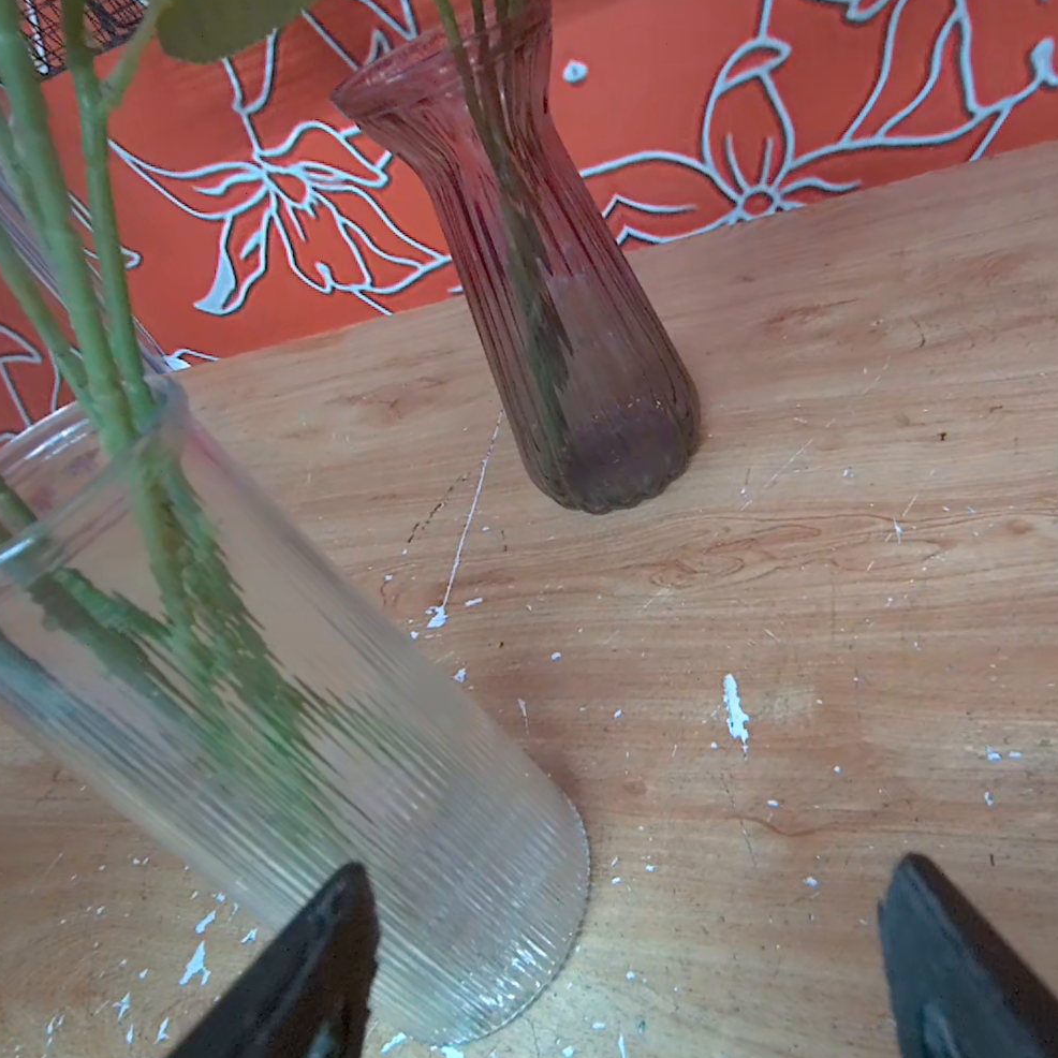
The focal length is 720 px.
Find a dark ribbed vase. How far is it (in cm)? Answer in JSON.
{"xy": [590, 376], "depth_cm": 35.3}
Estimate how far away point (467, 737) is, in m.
0.216
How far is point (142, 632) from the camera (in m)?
0.143
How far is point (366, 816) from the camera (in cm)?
18.4
